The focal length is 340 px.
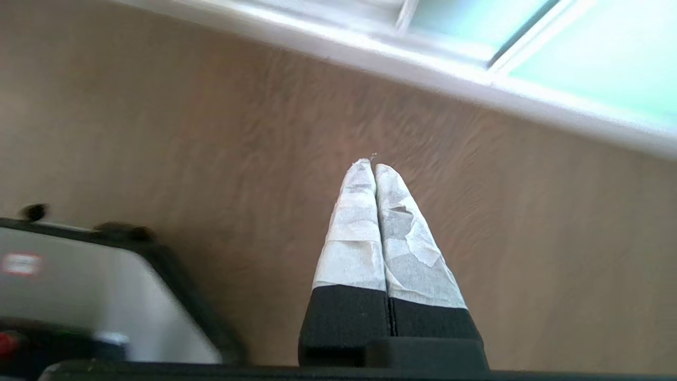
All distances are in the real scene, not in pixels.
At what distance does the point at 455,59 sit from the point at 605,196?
438 millimetres

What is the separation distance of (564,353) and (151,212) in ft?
2.857

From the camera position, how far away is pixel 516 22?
518 millimetres

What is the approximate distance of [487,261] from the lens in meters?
0.684

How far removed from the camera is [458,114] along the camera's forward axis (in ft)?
2.272

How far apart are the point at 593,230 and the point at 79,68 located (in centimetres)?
108.4

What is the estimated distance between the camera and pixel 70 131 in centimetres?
64.0

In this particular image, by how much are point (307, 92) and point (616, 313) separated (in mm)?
789

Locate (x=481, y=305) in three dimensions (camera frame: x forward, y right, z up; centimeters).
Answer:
(68.0, 28.2, -22.9)

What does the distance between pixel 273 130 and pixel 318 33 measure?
7.77 inches

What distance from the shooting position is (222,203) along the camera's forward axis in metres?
0.649

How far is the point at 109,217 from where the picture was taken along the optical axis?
2.078ft

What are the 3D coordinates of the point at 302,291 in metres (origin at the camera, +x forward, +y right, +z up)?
(0.650, -0.073, -0.192)

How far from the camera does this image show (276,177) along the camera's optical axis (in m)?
0.661

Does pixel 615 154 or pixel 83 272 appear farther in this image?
pixel 615 154

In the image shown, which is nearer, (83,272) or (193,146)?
(83,272)

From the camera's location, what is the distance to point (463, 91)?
2.227 ft

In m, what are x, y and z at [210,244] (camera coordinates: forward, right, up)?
(0.642, -0.246, -0.101)

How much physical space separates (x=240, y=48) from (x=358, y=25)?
0.781 feet

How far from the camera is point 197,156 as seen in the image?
0.653m
